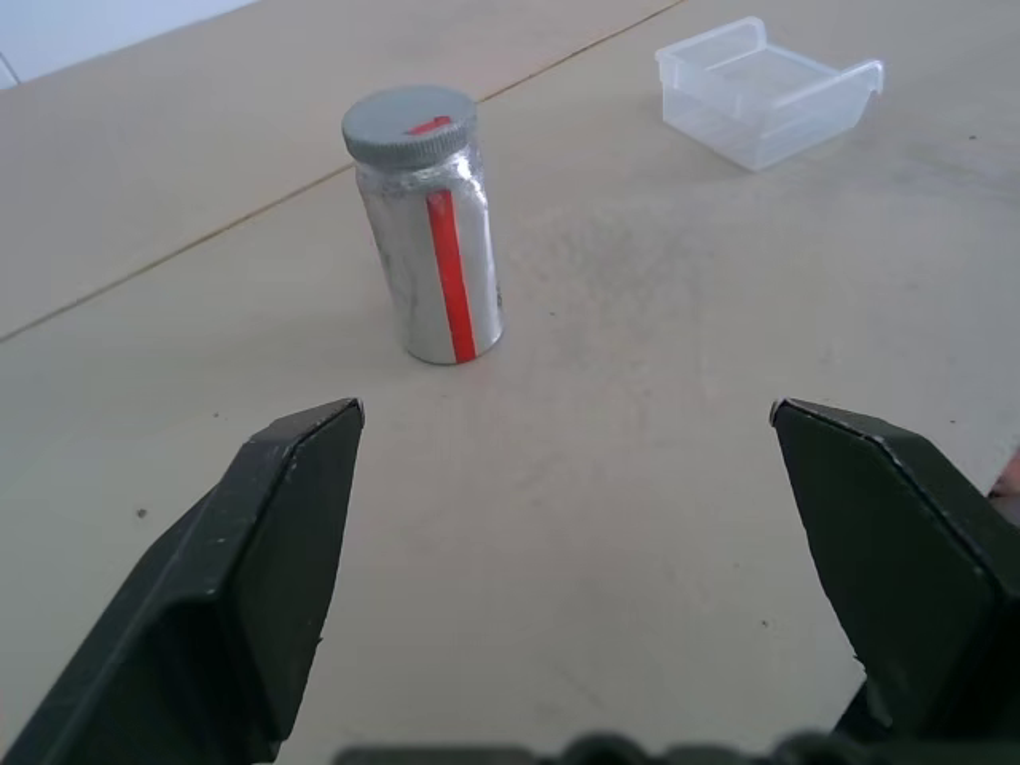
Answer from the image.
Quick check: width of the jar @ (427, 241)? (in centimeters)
The jar @ (427, 241) is approximately 4.3cm in width.

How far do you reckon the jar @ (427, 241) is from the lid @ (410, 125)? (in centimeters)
The straight-line distance between the jar @ (427, 241) and the lid @ (410, 125) is 4.0cm.

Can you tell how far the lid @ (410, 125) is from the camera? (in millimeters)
The lid @ (410, 125) has a depth from the camera of 212mm.

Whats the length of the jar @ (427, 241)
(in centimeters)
The physical length of the jar @ (427, 241) comes to roughly 10.6cm.

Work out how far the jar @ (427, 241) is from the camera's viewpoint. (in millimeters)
The jar @ (427, 241) is at a depth of 229mm.

